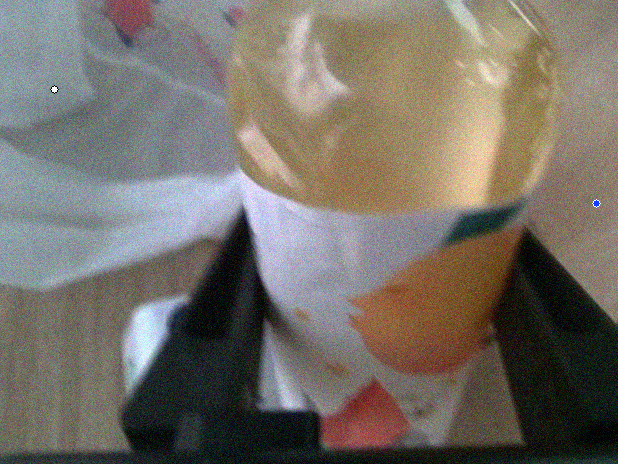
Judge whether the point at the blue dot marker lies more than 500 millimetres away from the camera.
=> Nope.
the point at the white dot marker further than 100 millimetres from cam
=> Yep.
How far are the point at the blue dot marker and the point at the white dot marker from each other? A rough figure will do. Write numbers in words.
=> Four hundred twenty-five millimetres.
